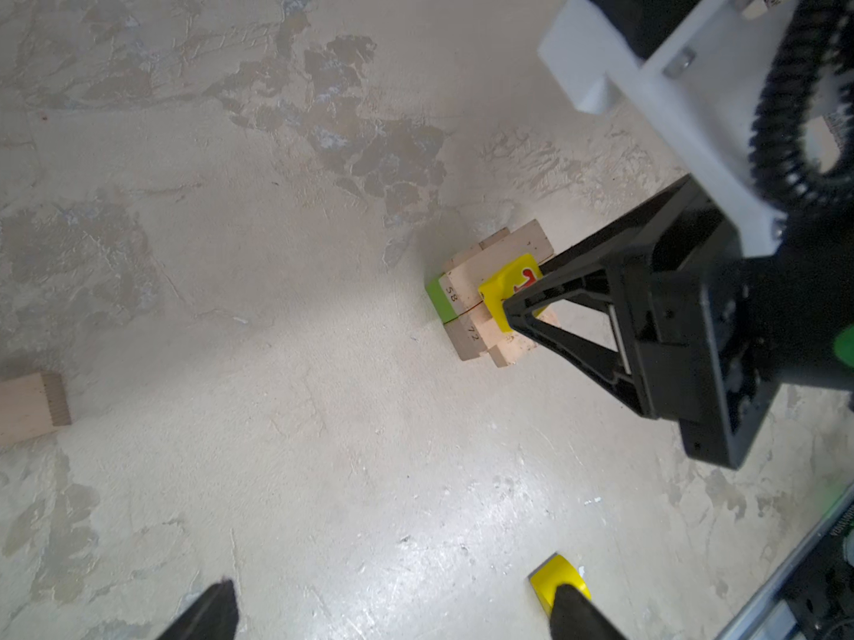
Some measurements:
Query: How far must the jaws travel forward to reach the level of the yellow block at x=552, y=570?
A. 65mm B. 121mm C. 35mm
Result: B
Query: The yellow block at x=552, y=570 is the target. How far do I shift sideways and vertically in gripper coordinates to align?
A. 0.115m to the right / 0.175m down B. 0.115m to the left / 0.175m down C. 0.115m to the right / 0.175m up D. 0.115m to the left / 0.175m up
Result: A
